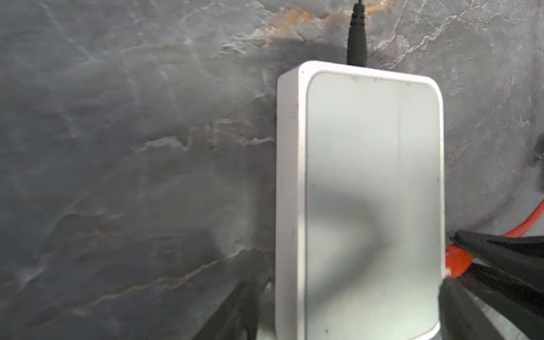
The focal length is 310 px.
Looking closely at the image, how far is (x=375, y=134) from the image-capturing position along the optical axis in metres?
0.113

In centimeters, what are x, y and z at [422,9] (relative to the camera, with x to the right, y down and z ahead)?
(8.6, -8.6, 15.5)

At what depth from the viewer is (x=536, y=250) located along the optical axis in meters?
0.144

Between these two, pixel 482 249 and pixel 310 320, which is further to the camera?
pixel 482 249

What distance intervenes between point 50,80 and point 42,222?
3.5 cm

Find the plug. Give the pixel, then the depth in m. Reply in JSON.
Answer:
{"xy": [458, 262], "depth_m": 0.142}

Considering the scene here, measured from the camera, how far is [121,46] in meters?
0.101

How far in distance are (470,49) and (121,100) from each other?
19.8 cm

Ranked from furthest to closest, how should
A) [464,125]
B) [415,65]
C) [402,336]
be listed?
1. [464,125]
2. [415,65]
3. [402,336]

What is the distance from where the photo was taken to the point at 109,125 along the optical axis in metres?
0.102

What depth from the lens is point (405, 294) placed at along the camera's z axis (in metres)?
0.122

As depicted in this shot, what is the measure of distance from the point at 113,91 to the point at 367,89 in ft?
0.269

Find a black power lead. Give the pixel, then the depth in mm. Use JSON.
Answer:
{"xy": [357, 35], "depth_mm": 123}

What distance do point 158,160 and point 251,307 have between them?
0.051m

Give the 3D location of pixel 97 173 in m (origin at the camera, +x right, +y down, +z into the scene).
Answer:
(-0.048, 0.000, 0.102)

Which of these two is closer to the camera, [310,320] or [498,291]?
[310,320]

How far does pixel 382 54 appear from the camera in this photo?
0.144 metres

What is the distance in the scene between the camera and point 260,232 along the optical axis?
0.406 feet

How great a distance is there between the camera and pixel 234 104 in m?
0.116
